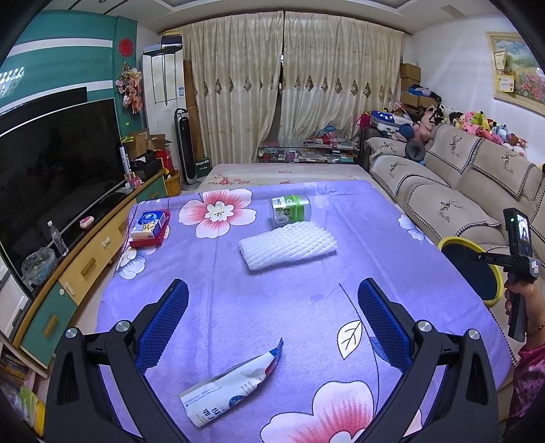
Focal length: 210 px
Which object lies further away from the lens, the spot at pixel (192, 187) or the spot at pixel (253, 266)? Answer: Of the spot at pixel (192, 187) and the spot at pixel (253, 266), the one sitting further away is the spot at pixel (192, 187).
How far is the spot at pixel (374, 264) from the purple cloth at (289, 299)? Answer: Straight-line distance, the spot at pixel (374, 264) to the purple cloth at (289, 299): 151 millimetres.
Please identify which of the green jar at (289, 211) and the spot at pixel (198, 355) is nearest the camera. Answer: Between the spot at pixel (198, 355) and the green jar at (289, 211), the nearer to the camera turns out to be the spot at pixel (198, 355).
Work out how far the green jar at (289, 211) is from the flat wrapper at (231, 388). Answer: Taking depth into account, the green jar at (289, 211) and the flat wrapper at (231, 388) are 293 millimetres apart.
Work out how far the flat wrapper at (231, 388) is from the camera's viewpoint. Answer: Relative to the camera, the flat wrapper at (231, 388) sits at a depth of 148 millimetres.
Tell me the distance from the viewpoint to the purple cloth at (289, 299). Answer: In camera coordinates, the purple cloth at (289, 299) has a depth of 259 millimetres.
From this vantage point, how far off is the spot at pixel (174, 387)? Answer: The range from the camera to the spot at pixel (174, 387) is 153 millimetres.
